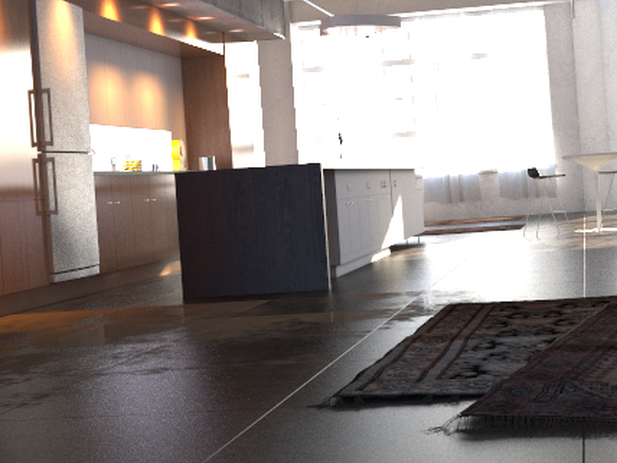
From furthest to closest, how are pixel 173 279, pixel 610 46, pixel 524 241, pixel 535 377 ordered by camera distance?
pixel 610 46 > pixel 524 241 > pixel 173 279 > pixel 535 377

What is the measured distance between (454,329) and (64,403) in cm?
206

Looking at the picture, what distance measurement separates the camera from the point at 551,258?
11.1 metres

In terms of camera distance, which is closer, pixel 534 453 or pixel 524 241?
pixel 534 453

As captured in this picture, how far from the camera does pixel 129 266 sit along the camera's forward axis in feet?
39.1

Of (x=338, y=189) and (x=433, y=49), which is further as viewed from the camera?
(x=433, y=49)

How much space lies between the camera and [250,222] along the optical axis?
9.75 meters

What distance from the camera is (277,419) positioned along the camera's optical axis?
440cm

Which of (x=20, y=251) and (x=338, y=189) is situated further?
(x=338, y=189)

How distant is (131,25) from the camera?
12.3 metres

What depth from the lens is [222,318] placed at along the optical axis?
810 centimetres

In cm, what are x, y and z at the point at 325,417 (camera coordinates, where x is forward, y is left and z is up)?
(435, -6, -63)

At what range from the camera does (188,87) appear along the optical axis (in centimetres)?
1553

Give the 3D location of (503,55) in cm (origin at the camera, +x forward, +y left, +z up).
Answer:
(2278, -353, 318)

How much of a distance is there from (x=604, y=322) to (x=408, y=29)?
57.9 feet

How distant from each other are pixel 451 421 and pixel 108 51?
9868 mm

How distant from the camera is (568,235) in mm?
14751

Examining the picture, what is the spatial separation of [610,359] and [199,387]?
65.2 inches

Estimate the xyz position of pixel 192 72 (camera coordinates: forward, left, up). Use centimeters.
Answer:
(1552, 139, 192)

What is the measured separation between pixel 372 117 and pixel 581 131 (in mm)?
3815

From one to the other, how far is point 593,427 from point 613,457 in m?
0.42

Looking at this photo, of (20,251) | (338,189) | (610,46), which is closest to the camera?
(20,251)

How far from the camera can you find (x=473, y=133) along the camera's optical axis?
2289cm
